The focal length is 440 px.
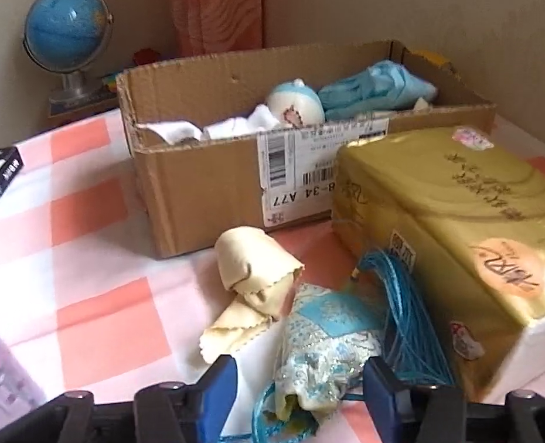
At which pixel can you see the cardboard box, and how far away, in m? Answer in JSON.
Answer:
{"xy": [213, 172], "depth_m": 0.213}

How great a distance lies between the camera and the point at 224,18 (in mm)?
779

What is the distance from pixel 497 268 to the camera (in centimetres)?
14.4

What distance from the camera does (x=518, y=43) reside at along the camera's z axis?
0.35 m

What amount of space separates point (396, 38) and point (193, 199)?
0.42 m

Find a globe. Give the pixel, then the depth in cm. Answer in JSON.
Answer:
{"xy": [69, 29], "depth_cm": 83.5}

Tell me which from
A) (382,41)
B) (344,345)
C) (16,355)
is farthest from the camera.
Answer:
(382,41)

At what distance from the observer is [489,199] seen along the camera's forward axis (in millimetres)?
176

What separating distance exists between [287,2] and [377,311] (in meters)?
0.70

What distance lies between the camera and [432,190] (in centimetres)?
18.1

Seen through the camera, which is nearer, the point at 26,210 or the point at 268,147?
the point at 268,147

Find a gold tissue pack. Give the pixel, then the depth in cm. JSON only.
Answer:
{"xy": [476, 227], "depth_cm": 16.2}

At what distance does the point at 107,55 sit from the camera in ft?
3.58

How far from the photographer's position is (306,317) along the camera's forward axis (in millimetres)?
183

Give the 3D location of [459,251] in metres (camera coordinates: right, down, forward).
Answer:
(0.070, 0.010, 0.153)

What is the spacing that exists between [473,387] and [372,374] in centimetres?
6.4

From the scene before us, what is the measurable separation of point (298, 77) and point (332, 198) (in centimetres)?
13.7

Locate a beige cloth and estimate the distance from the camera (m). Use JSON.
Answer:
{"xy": [250, 278], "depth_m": 0.197}

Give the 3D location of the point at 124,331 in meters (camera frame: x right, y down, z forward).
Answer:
(-0.074, 0.053, 0.204)

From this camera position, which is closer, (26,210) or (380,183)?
(380,183)

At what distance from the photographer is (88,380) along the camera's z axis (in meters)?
0.18
